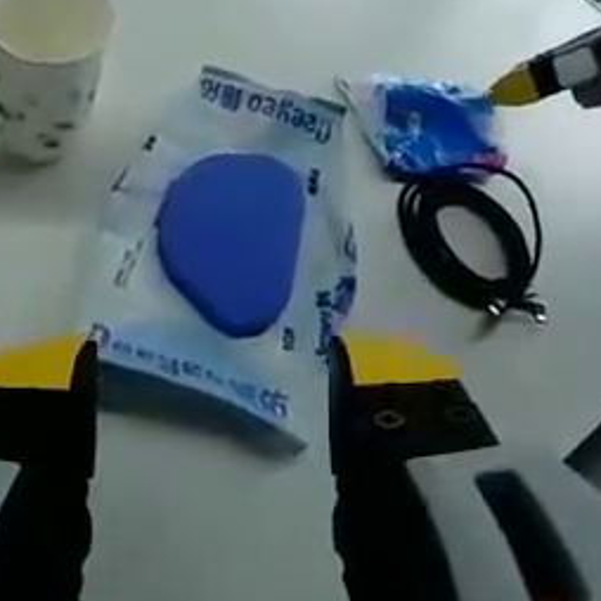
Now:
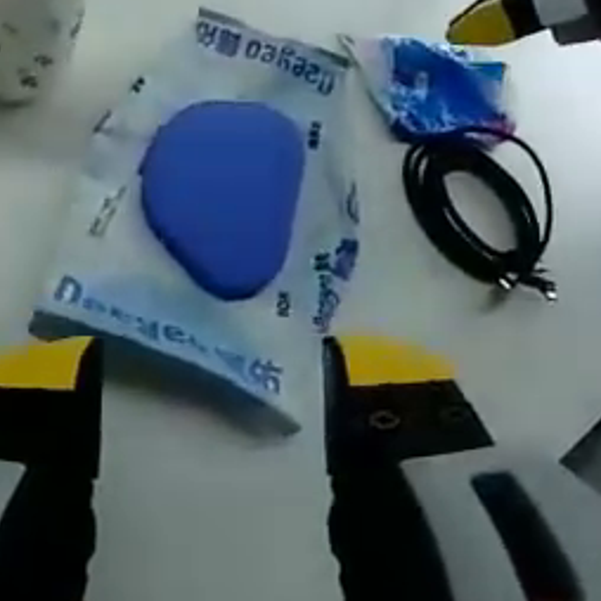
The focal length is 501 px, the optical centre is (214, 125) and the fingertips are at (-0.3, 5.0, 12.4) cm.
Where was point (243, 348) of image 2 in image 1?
[254, 380]
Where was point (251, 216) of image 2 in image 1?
[258, 259]
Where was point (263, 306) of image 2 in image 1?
[271, 341]
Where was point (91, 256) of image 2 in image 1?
[114, 304]
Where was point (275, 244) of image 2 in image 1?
[280, 284]
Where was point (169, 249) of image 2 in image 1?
[183, 293]
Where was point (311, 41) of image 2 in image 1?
[308, 91]
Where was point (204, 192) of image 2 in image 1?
[215, 240]
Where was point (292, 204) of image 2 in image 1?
[295, 246]
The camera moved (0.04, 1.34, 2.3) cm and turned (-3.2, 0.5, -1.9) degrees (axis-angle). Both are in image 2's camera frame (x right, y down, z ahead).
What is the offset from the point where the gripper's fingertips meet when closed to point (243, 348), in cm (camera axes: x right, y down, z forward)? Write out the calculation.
Match in image 1: (254, 380)
Lens distortion: too large to triangulate
Depth ≈ 17.4 cm
Right of the camera ≈ 1.1 cm
Down from the camera ≈ 8.4 cm
From the fingertips = (right, down, depth) - fingertips = (1.1, 8.4, 17.4) - (-0.3, 5.0, 12.4) = (1.4, 3.4, 5.0) cm
Is that point where the fingertips would close? no
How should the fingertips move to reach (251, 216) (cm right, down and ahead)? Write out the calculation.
Match in image 1: (258, 259)
Lens distortion: too large to triangulate
Depth ≈ 21.7 cm
Right of the camera = (x - centre x) * depth / focal length = (251 - 214) * 21.7 / 501 = 1.6 cm
Down from the camera = (y - centre y) * depth / focal length = (216 - 125) * 21.7 / 501 = 3.9 cm
From the fingertips = (right, down, depth) - fingertips = (1.6, 3.9, 21.7) - (-0.3, 5.0, 12.4) = (1.9, -1.1, 9.3) cm
Is that point where the fingertips would close? no
